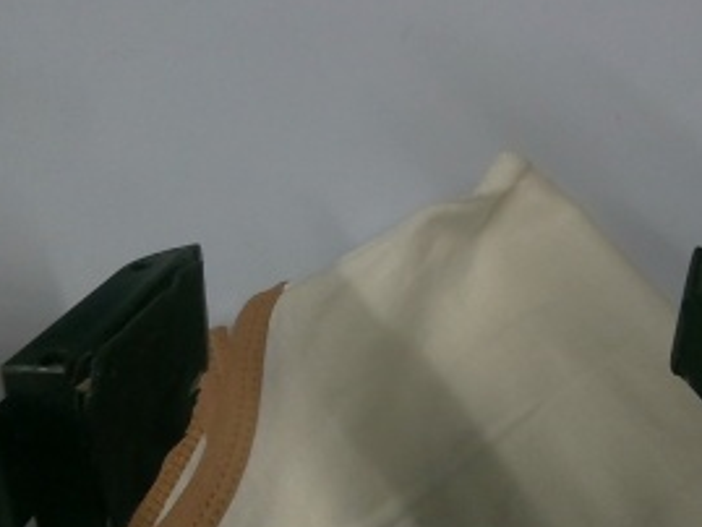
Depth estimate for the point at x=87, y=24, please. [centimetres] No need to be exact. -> 24 centimetres.
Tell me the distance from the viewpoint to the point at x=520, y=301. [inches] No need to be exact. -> 6 inches.
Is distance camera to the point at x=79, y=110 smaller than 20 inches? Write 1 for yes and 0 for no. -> 1
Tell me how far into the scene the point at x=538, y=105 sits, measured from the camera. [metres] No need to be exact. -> 0.17 metres.
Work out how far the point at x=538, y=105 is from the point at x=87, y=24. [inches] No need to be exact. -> 7 inches.
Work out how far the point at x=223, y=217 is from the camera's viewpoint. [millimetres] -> 180 millimetres.
